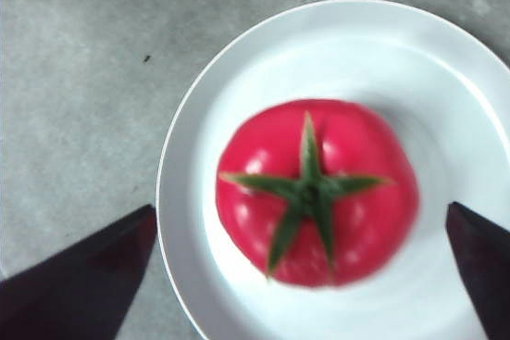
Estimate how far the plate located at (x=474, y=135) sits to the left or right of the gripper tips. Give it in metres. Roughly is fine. 0.08 metres right, more or less.
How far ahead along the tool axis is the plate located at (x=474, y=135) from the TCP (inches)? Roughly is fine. The plate located at (x=474, y=135): 3 inches.
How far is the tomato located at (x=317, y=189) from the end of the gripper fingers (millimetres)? 24 millimetres, roughly.
